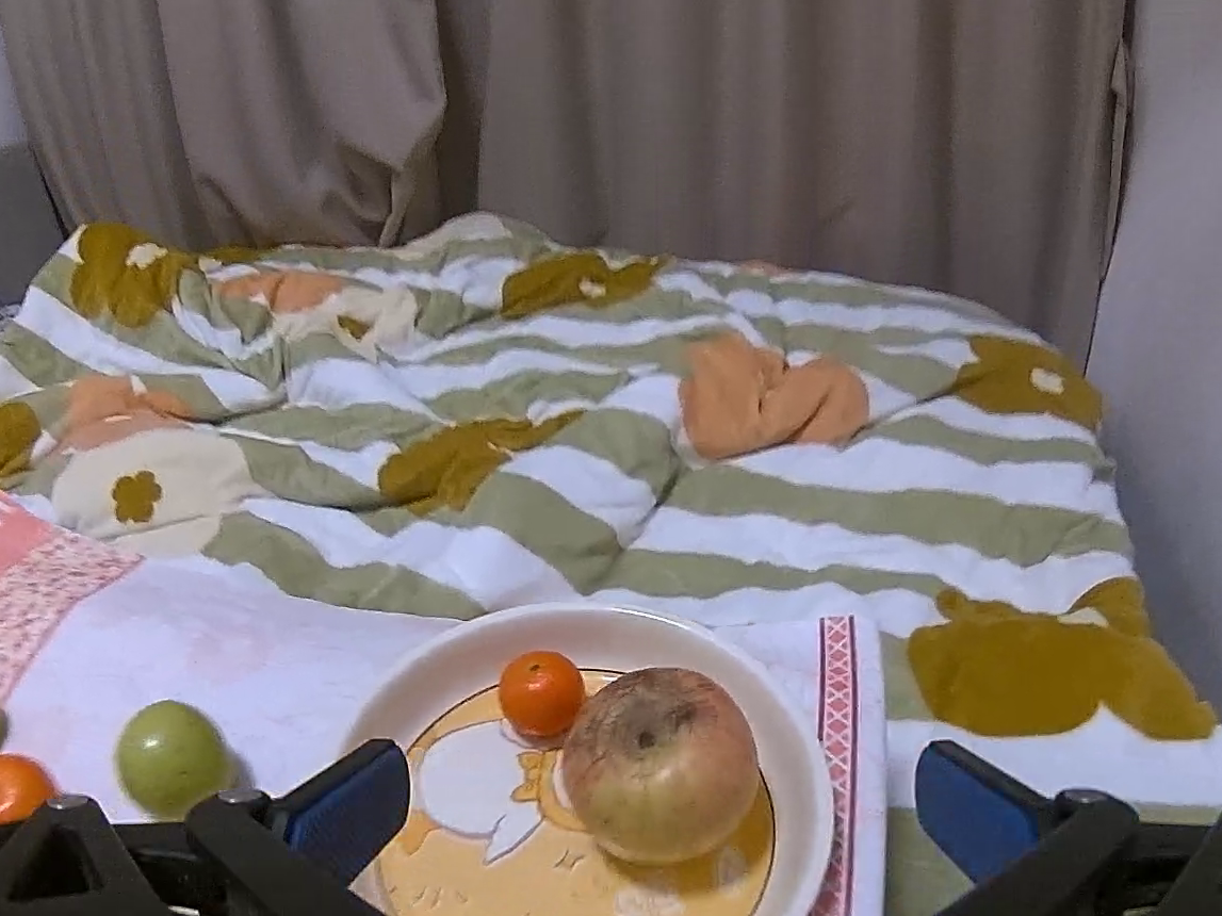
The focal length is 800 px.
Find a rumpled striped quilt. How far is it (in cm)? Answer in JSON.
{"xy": [647, 502], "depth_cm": 77.5}
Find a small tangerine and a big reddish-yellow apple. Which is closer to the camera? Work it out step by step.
Small tangerine: pixel (542, 693), depth ≈ 33.2 cm
Big reddish-yellow apple: pixel (660, 765), depth ≈ 26.7 cm
Comparison: 26.7 < 33.2
Closer to the camera: big reddish-yellow apple
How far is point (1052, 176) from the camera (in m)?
1.111
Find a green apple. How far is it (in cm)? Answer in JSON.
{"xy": [169, 757], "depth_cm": 28.6}
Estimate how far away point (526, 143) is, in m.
1.251
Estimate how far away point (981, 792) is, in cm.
10.8
